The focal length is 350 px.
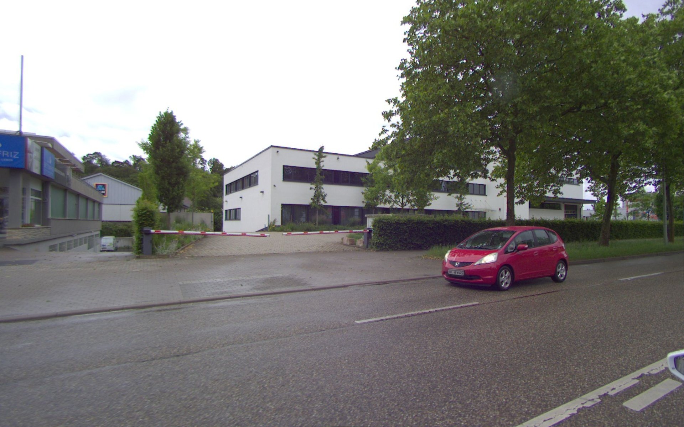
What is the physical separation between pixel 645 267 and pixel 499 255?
7097mm

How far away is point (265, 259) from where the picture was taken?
13047 millimetres

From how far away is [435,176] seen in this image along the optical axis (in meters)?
15.8

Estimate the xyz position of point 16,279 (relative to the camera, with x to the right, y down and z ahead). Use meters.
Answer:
(-8.15, 1.52, 8.70)

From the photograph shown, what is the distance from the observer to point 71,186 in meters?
28.2

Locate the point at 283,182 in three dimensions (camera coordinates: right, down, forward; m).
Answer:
(-5.43, -2.91, 31.33)

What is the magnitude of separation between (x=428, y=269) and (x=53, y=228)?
82.7 feet

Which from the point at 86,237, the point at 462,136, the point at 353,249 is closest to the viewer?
the point at 462,136

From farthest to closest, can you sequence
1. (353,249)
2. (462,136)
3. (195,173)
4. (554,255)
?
1. (195,173)
2. (353,249)
3. (462,136)
4. (554,255)

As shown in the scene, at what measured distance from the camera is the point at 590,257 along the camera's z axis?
16043mm

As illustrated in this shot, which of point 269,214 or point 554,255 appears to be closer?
point 554,255

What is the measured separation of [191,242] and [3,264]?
7.54 m

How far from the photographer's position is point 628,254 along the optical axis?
57.0ft

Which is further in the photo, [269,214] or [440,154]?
[269,214]

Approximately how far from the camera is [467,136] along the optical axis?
12.8 m

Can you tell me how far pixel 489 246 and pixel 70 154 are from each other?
45.5m

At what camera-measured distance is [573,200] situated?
2173 inches

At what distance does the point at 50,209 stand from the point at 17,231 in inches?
304

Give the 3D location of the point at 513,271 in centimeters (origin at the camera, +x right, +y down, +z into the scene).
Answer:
(417, 132, 868)

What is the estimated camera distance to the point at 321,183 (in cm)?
3316

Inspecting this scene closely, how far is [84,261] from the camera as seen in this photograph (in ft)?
37.4

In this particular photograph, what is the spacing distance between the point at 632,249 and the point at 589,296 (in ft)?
50.6
